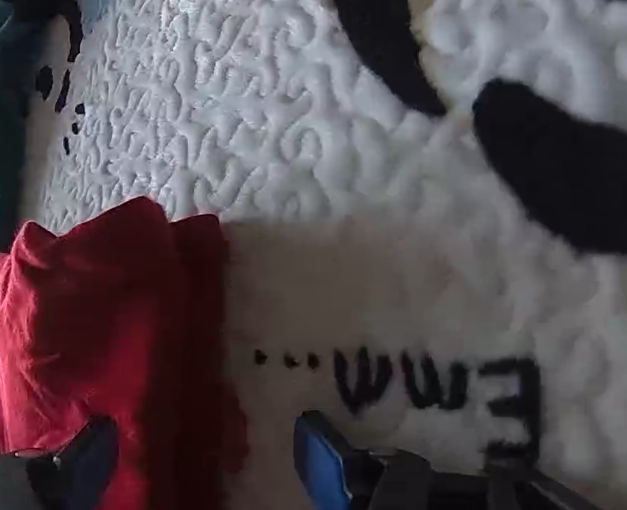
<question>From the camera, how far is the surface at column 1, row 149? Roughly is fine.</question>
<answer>It's about 0.37 metres away.</answer>
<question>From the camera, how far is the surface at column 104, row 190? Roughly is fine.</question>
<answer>It's about 0.27 metres away.</answer>
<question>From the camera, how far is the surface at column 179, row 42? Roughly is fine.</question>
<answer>It's about 0.24 metres away.</answer>
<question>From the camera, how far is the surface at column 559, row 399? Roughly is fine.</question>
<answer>It's about 0.11 metres away.</answer>
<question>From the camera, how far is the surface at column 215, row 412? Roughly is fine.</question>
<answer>It's about 0.20 metres away.</answer>
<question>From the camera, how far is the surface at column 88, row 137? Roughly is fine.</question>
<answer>It's about 0.29 metres away.</answer>
